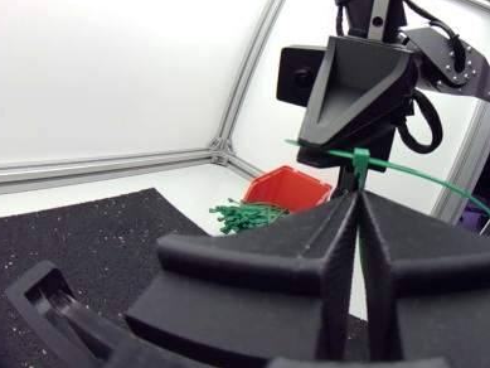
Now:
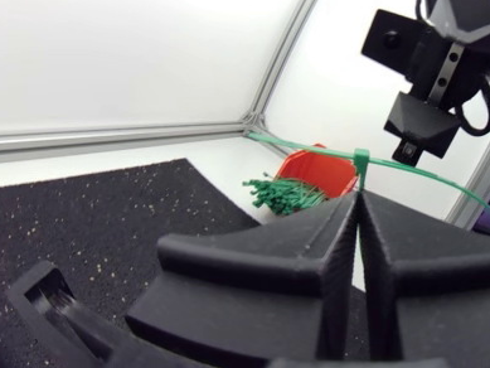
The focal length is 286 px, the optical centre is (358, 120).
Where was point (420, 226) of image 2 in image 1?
on the gripper
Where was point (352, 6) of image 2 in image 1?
[311, 23]
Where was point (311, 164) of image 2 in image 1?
[279, 186]
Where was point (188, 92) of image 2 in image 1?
[152, 121]
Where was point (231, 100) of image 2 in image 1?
[197, 126]
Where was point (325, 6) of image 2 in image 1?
[284, 26]
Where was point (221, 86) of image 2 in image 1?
[185, 113]
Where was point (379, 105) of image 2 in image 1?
hidden
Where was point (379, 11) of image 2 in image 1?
moved
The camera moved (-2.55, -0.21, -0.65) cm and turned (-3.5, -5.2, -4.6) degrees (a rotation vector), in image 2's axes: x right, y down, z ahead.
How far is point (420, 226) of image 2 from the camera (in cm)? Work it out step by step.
Same point in image 1: it moves with the camera, so can't triangulate
Depth by eye ≈ 6.1 cm
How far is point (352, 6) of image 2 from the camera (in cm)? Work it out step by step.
Same point in image 1: (311, 23)
Lens distortion: too large to triangulate
Depth by eye ≈ 84.9 cm
